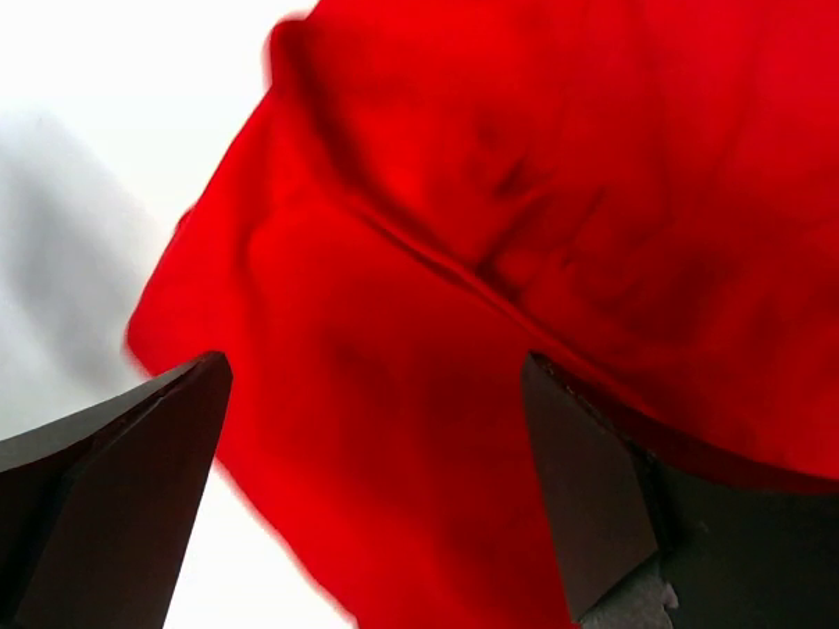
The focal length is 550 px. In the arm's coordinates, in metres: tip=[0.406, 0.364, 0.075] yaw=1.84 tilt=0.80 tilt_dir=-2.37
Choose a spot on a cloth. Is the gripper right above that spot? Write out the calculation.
Cloth: pixel (574, 163)
Where the gripper would land: (441, 326)
Error right in the picture ≈ 0.042 m
Error up in the picture ≈ 0.056 m
Picture right, in the arm's axes = (cos(yaw), sin(yaw)) = (cos(1.84), sin(1.84)) = (-0.266, 0.964)
Picture up, in the arm's axes = (-sin(yaw), cos(yaw)) = (-0.964, -0.266)
Move = error right × picture right + error up × picture up = 0.042 × (-0.266, 0.964) + 0.056 × (-0.964, -0.266) = (-0.065, 0.026) m
New position = tip + move = (0.406, 0.364) + (-0.065, 0.026) = (0.341, 0.390) m
Length of the move = √((-0.065)² + 0.026²) = 0.070 m
Lined up (within 0.02 m)? 0.070 ≥ 0.02, so no
